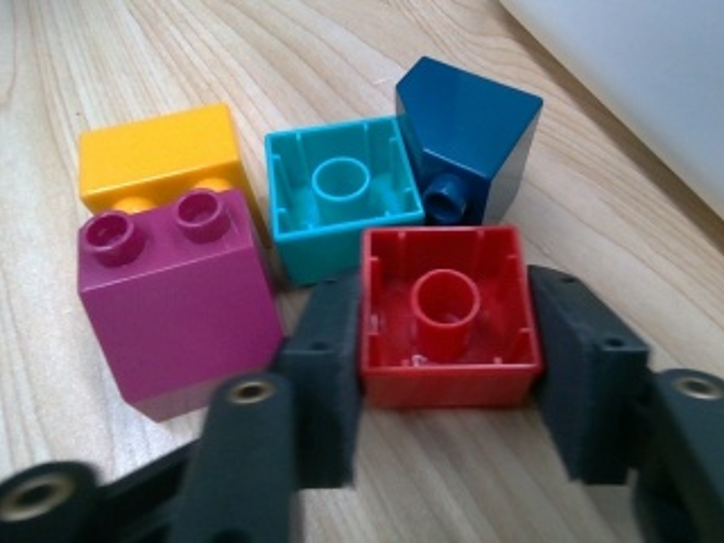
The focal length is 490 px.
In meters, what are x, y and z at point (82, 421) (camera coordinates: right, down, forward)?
(-0.058, 0.032, 0.108)

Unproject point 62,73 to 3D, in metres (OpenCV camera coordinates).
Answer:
(-0.100, -0.066, 0.173)

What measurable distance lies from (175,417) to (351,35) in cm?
13.9

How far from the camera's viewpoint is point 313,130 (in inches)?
4.58

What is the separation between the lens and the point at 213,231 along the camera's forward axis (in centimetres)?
9.2

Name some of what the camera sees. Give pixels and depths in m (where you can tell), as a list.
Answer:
- cyan brick (342, 193): 0.116 m
- magenta brick (173, 311): 0.092 m
- red brick (446, 311)
- yellow brick (157, 154): 0.106 m
- dark blue brick (469, 130): 0.103 m

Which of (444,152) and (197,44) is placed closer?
(444,152)

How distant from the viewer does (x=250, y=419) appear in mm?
61

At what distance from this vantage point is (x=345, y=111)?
0.506 feet

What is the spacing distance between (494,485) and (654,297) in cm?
6.0

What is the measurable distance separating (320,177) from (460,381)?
0.057 metres

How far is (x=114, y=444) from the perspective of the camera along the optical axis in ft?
0.345

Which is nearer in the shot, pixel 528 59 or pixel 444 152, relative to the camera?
pixel 444 152

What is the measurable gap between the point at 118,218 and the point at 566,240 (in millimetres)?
102

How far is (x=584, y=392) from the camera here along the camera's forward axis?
66 millimetres

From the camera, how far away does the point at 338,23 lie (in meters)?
0.180

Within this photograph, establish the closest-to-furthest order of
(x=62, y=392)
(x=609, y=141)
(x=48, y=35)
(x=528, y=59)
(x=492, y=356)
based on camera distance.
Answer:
(x=492, y=356), (x=62, y=392), (x=609, y=141), (x=528, y=59), (x=48, y=35)

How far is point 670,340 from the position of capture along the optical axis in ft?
0.350
